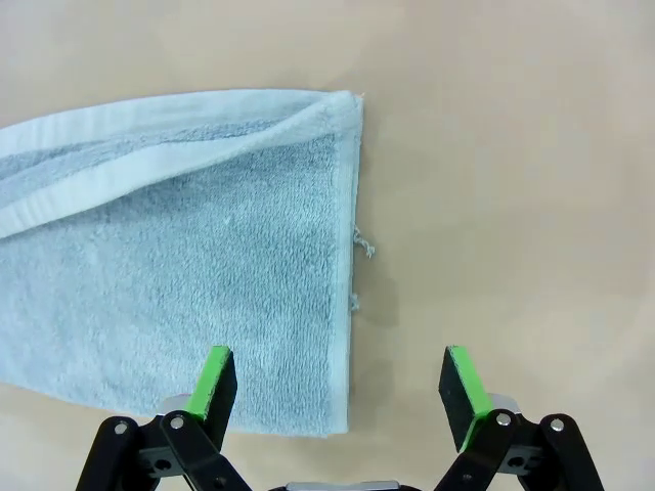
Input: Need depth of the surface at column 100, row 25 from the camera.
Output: About 5.7 inches from the camera.
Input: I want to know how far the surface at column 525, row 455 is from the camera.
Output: Somewhere near 3.2 inches.
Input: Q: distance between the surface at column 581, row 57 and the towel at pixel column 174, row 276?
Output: The distance is about 9.3 inches.
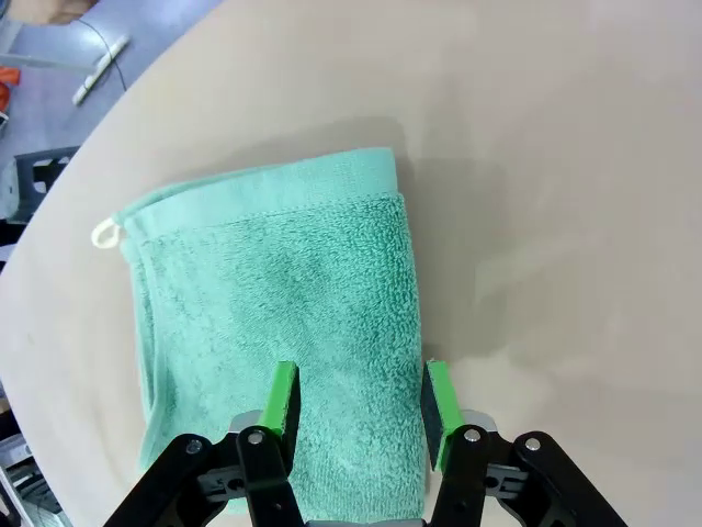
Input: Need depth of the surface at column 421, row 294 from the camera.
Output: About 6.6 inches from the camera.
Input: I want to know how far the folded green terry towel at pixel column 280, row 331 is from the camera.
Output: Somewhere near 6.5 inches.
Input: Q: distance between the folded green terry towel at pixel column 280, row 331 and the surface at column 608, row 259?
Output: The distance is about 5.4 inches.
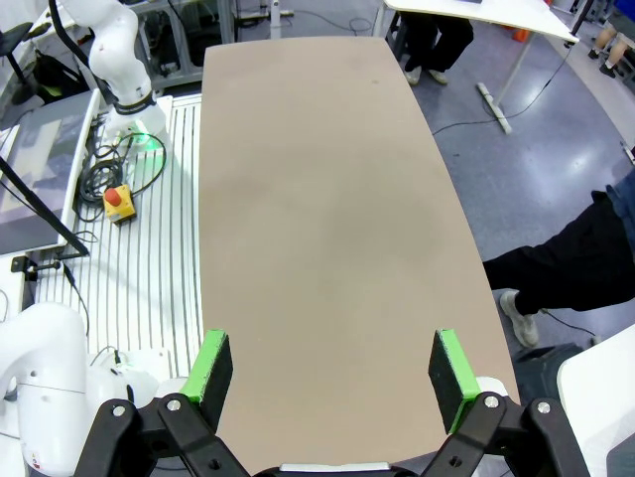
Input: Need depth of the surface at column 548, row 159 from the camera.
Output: About 83.3 inches from the camera.
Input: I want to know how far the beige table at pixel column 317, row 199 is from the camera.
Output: Somewhere near 30.8 inches.
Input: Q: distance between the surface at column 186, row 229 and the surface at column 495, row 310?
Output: The distance is about 30.3 inches.
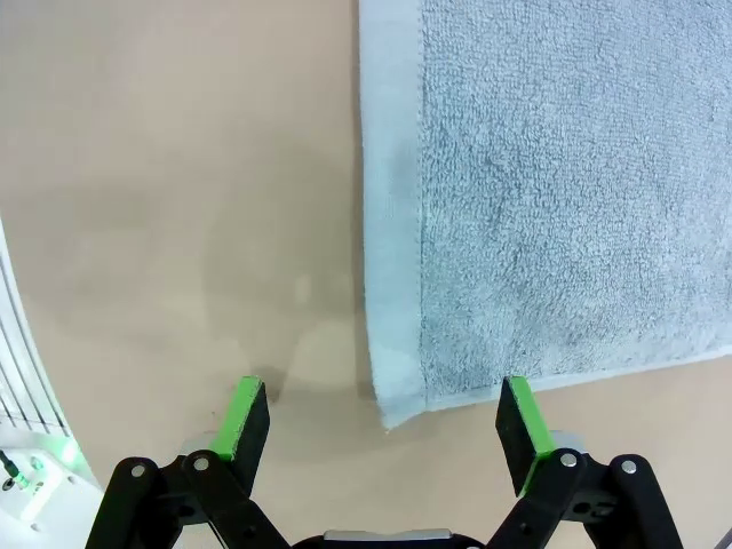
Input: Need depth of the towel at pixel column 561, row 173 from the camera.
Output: About 4.9 inches from the camera.
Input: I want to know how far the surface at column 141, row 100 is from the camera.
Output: Somewhere near 4.2 inches.
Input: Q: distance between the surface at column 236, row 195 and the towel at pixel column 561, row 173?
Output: The distance is about 4.1 inches.
